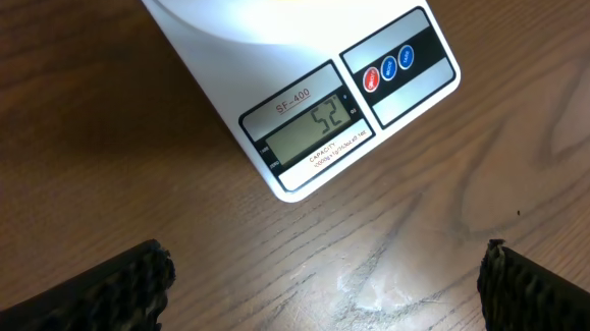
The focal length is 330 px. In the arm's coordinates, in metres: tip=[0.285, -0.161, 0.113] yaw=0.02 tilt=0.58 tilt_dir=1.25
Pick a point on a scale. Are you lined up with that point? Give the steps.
Scale: pixel (195, 36)
Spot straight below the gripper: (287, 217)
Gap right in the image ~ -0.055 m
Gap up in the image ~ 0.100 m
Image right, in the arm's axes = (cos(yaw), sin(yaw)) = (cos(0.02), sin(0.02)) = (1.000, 0.020)
Image up, in the arm's axes = (-sin(yaw), cos(yaw)) = (-0.020, 1.000)
Move = gap right * image right + gap up * image up = -0.055 * (1.000, 0.020) + 0.100 * (-0.020, 1.000) = (-0.057, 0.099) m
New position = tip + move = (0.285, -0.161) + (-0.057, 0.099) = (0.228, -0.062) m
Distance to move = sqrt((-0.057)**2 + 0.099**2) = 0.114 m
Lined up (within 0.02 m)? 0.114 >= 0.02, so no
